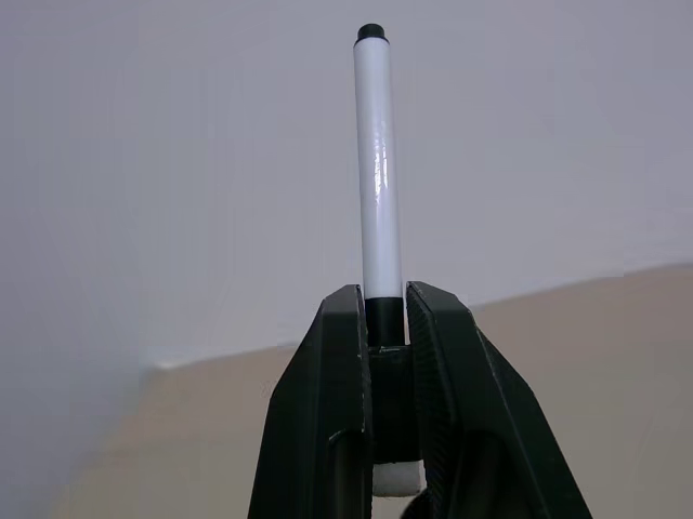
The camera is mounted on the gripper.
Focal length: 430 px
**Question:** Looking at this photo, what's the depth of pixel (387,305)?
**Answer:** 93 millimeters

**Question:** Is the gap between the camera and pixel (338,335) smaller than 110 millimeters?
**Answer:** Yes

**Question:** How much farther than pixel (399,375) is pixel (382,125) from the camera?
**Answer:** 22 millimeters

**Question:** depth of pixel (377,184)
**Answer:** 102 millimeters

**Question:** How far does the camera sit from pixel (381,283)?
**Answer:** 96 millimeters

**Question:** What's the depth to pixel (391,141)?
**Answer:** 105 millimeters

**Question:** I'd like to know the distance between pixel (391,141) and pixel (399,375).
**Answer:** 57 millimeters

